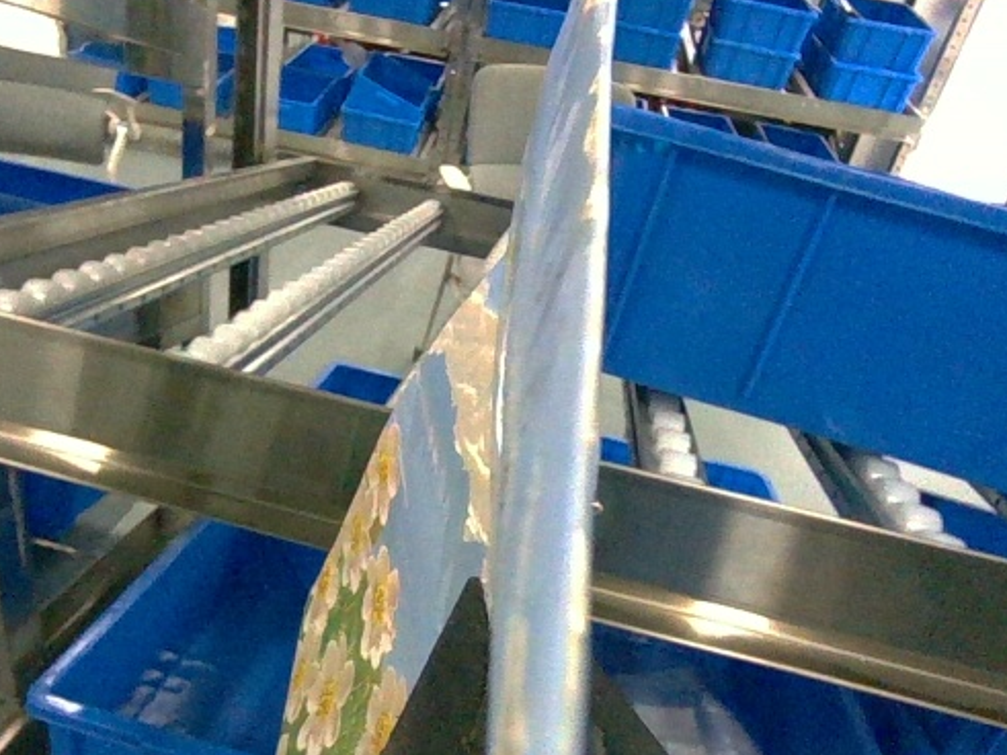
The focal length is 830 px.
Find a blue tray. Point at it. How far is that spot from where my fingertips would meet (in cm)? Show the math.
Where the fingertips would meet: at (504, 604), depth ≈ 10.1 cm
Blue tray: at (770, 271), depth ≈ 54.4 cm
Ahead = object depth - fingertip depth = 54.4 - 10.1 = 44.3 cm
Right of the fingertips ≈ 21.4 cm
Down from the fingertips ≈ -11.9 cm
Distance = √(ahead² + right² + down²) = √(44.3² + 21.4² + (-11.9)²) = 50.6 cm
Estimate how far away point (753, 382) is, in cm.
57.8
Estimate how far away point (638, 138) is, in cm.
52.2
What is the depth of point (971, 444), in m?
0.571
